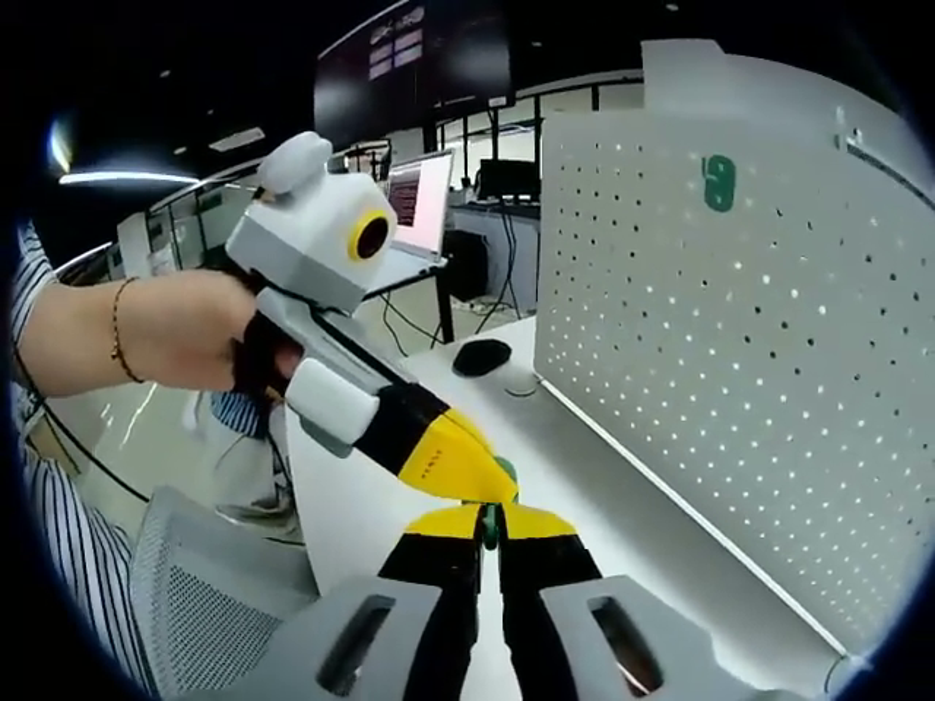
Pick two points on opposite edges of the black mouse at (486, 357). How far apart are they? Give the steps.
True span ≈ 8.7 cm
Edge pixels: (456, 357), (509, 357)
Span in pixels = 509 - 456 = 53 px
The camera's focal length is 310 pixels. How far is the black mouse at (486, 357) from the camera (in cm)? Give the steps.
Distance from the camera = focal length · true span / span in pixels = 310 · 8.7 / 53 = 50.9 cm
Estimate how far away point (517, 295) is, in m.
2.410
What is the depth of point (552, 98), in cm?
305.5
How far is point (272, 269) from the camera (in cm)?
10.2
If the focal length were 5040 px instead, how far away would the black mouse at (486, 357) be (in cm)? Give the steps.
Distance from the camera = focal length · true span / span in pixels = 5040 · 8.7 / 53 = 827.3 cm
